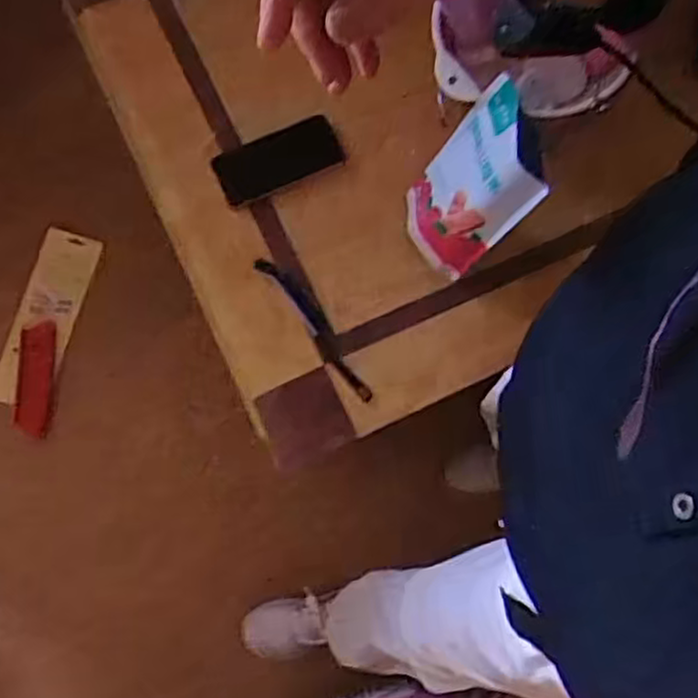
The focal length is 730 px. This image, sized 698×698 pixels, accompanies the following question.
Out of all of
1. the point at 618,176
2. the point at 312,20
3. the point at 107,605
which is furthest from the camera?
the point at 107,605

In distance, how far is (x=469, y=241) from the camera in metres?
0.869

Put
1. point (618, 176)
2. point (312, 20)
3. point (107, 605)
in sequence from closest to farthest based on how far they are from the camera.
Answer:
1. point (312, 20)
2. point (618, 176)
3. point (107, 605)

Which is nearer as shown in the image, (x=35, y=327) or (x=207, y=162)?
(x=207, y=162)

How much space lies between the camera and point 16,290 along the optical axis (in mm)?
1500

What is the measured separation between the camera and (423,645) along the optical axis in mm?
876

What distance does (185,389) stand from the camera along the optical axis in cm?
137.7

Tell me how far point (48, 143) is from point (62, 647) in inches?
37.71

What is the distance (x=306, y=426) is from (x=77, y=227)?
33.48 inches

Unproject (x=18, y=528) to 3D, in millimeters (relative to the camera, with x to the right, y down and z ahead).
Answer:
(-603, 328, 1337)

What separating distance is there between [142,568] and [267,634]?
0.305 metres

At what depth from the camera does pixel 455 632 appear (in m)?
0.801

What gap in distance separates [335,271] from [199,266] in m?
0.176

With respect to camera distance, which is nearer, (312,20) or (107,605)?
(312,20)

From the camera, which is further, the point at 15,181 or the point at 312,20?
the point at 15,181

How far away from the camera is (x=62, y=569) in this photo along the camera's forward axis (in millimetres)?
1355

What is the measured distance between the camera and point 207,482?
1.405 m

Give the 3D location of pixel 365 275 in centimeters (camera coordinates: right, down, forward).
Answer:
(2.2, -9.7, 96.4)

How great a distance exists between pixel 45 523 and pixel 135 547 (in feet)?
0.554

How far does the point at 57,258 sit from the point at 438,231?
2.894 ft

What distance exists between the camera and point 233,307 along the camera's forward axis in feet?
3.122

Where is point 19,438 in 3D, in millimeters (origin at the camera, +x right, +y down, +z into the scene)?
(-629, 170, 1398)

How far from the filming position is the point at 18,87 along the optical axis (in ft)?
4.481
